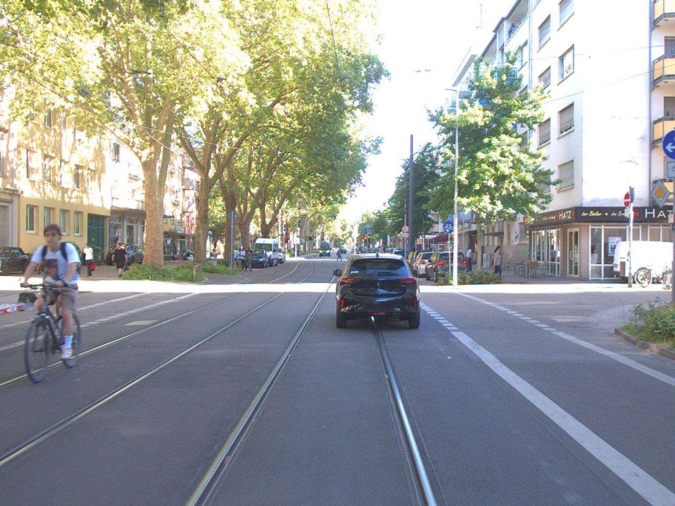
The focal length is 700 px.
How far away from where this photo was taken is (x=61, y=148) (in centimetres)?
5137

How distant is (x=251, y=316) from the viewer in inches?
654

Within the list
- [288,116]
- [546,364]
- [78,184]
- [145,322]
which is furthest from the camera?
[78,184]

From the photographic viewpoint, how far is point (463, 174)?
3131 centimetres

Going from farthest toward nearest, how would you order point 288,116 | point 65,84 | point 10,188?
point 288,116 → point 10,188 → point 65,84

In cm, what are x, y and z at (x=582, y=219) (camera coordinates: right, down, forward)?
(1177, -151, 3314)

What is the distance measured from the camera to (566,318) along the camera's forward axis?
1586 cm

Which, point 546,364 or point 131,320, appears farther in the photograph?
point 131,320

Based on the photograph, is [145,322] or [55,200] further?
[55,200]

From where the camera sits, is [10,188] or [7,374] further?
[10,188]

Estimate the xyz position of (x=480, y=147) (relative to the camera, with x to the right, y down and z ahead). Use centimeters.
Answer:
(675, -477, 3283)

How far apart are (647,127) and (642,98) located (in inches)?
53.7

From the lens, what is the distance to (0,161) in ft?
143

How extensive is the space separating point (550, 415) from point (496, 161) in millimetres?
28319

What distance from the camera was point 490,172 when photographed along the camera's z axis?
31.6 metres

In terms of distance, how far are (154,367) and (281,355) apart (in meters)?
1.93

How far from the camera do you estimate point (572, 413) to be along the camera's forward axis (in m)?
6.84

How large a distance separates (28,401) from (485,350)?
658 centimetres

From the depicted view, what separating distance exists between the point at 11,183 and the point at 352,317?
3703 centimetres

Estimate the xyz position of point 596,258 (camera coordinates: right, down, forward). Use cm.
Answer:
(1280, 28, 3410)

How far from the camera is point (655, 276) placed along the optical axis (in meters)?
28.5

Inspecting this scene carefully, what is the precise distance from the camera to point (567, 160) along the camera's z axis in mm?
35513

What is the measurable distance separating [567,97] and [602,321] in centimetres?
2294
